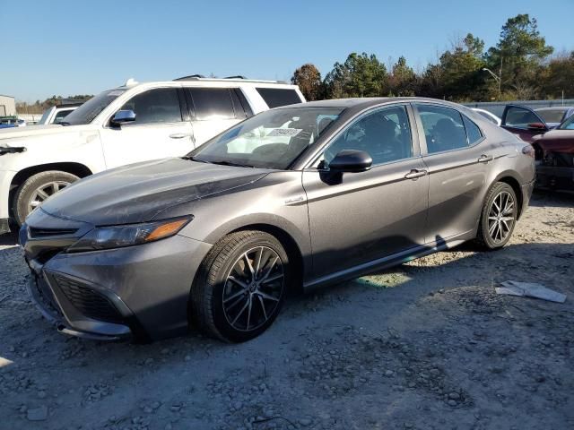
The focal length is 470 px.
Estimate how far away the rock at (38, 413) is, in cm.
246.3
